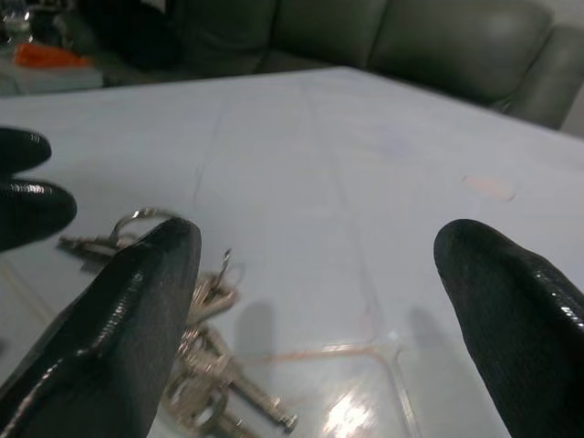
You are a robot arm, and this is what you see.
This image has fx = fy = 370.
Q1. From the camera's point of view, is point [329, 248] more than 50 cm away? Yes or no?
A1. no

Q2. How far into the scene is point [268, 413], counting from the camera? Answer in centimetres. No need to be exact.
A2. It's roughly 13 cm from the lens.

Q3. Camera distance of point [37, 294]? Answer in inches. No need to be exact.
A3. Approximately 6 in.

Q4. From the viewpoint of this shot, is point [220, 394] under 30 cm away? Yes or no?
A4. yes

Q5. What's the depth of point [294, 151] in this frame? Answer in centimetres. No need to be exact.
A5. Roughly 35 cm from the viewpoint.

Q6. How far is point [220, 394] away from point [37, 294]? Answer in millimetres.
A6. Estimated: 97 mm.

